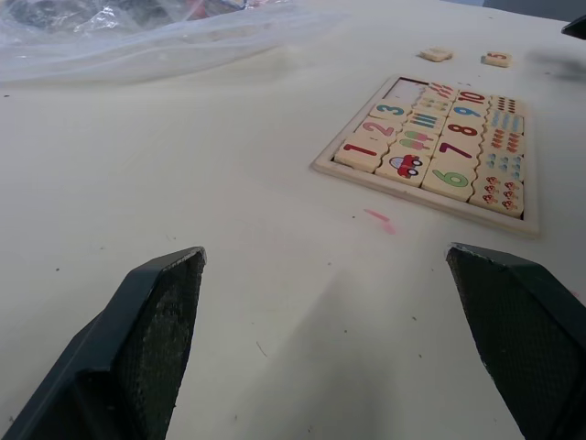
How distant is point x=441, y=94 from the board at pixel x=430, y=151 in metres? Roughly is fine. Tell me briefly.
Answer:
The segment joining the board at pixel x=430, y=151 and point x=441, y=94 has a length of 0.11 m.
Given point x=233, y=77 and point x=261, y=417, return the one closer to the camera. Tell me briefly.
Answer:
Out of point x=233, y=77 and point x=261, y=417, closest to the camera is point x=261, y=417.
